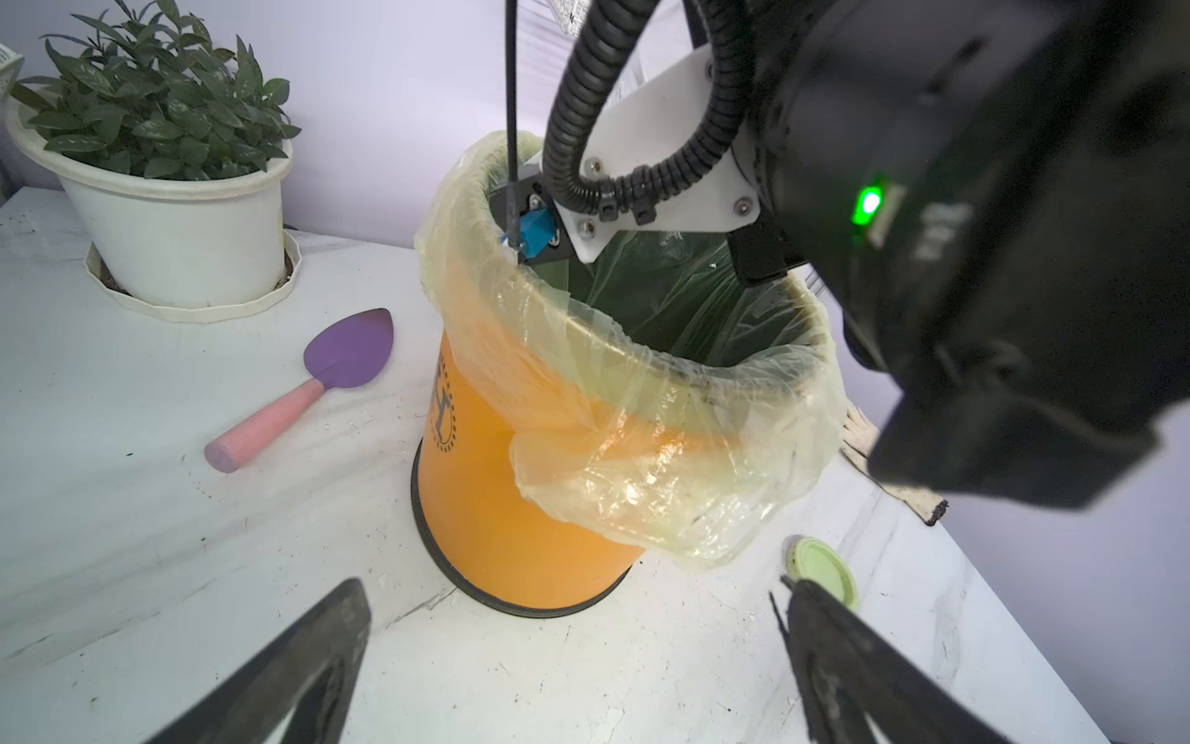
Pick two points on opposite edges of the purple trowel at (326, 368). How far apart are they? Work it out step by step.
Real size: about 19.7 cm
Edges: (204, 450), (392, 325)
Apparent size = sqrt((392 - 204)^2 + (450 - 325)^2) = 226 px
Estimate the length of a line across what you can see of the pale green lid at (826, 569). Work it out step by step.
Real size: about 8.3 cm
Edges: (790, 550), (856, 586)
Apparent size = sqrt((856 - 790)^2 + (586 - 550)^2) = 75 px
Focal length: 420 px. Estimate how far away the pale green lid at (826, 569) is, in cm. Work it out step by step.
Depth = focal length * real size / apparent size = 420 * 8.3 / 75 = 46.5 cm
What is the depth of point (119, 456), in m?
0.305
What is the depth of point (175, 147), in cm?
31.2
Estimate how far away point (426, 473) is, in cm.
32.9
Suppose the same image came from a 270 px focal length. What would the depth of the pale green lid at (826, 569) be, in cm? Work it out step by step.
Depth = focal length * real size / apparent size = 270 * 8.3 / 75 = 29.9 cm
